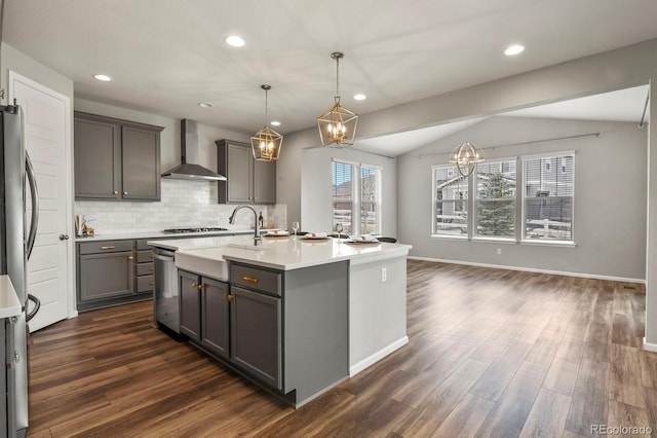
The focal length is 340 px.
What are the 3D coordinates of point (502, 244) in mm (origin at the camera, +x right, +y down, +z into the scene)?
(3717, 537, 7180)

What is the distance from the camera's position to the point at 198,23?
106 inches

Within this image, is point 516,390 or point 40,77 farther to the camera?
point 40,77

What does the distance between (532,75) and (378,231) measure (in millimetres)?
5201

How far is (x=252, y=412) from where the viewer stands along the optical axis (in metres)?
2.06

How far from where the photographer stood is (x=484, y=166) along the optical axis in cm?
748

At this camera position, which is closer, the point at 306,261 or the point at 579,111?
the point at 306,261

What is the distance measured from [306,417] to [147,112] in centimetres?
490

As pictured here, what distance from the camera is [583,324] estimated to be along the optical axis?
3686 mm

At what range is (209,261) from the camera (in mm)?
2564

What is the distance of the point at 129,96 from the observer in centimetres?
437

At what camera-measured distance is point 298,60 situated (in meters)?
3.37

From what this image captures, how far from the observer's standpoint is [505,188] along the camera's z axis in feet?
23.6

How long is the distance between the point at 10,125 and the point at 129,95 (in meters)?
3.16

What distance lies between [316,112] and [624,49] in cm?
357

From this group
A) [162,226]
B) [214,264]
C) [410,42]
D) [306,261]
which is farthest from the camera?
[162,226]

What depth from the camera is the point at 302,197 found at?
20.2 ft

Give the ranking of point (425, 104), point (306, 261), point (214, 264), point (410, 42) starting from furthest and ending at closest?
point (425, 104), point (410, 42), point (214, 264), point (306, 261)

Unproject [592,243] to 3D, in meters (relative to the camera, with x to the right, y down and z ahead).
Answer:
(4.84, 0.44, 6.16)

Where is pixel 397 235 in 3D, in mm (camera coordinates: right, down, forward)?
(1864, 456, 9039)

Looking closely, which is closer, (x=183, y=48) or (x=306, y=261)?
(x=306, y=261)

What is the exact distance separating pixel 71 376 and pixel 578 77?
5.15 meters

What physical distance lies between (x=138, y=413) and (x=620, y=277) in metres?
7.39
